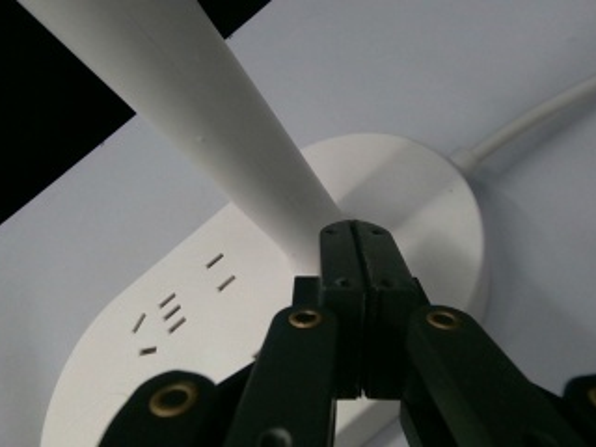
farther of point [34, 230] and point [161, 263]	point [34, 230]
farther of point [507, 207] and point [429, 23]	point [429, 23]
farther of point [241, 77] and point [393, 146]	point [393, 146]
